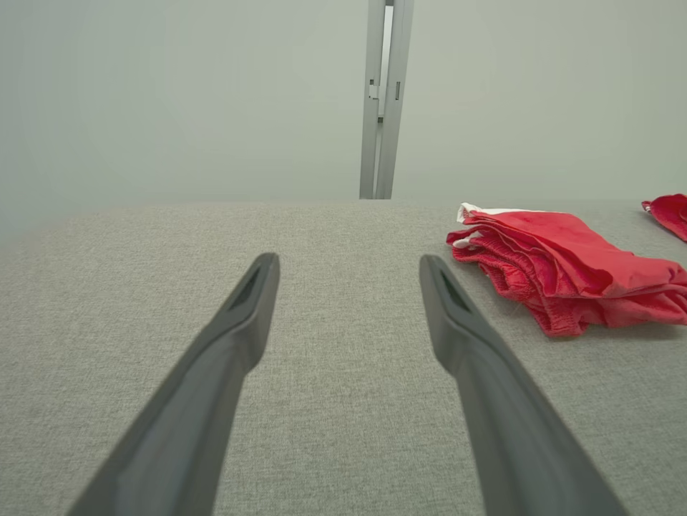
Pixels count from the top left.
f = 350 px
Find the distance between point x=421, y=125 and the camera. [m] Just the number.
0.756
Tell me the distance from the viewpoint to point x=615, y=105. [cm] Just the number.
77.4
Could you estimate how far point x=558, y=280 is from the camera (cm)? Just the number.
24.8
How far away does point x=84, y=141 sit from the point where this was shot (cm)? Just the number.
70.5
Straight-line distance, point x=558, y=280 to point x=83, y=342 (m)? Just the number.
0.350
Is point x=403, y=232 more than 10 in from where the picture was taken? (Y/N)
Y
